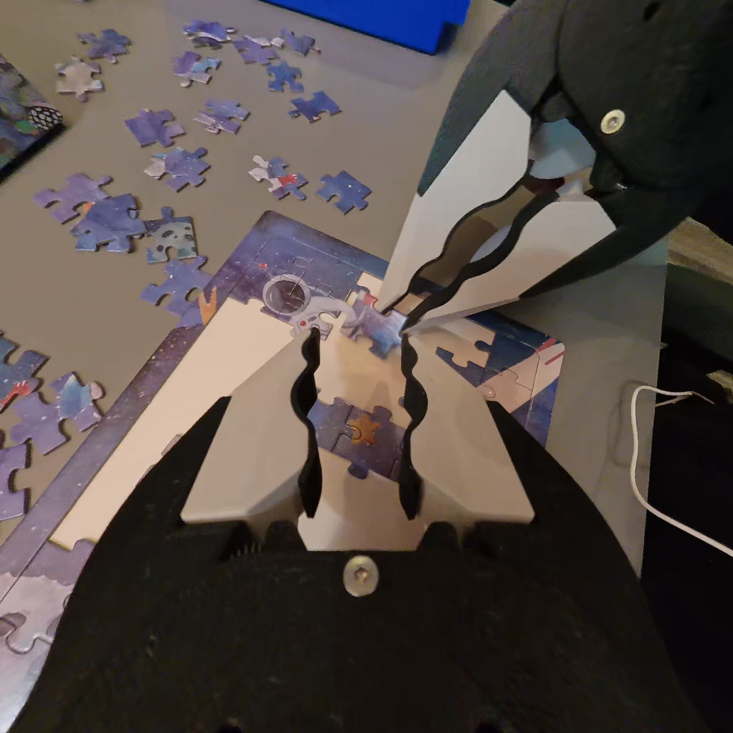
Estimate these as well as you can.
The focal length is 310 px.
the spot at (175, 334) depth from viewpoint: 0.169 m
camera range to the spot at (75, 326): 0.165 m
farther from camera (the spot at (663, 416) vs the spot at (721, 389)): the spot at (721, 389)
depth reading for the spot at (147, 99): 0.227 m
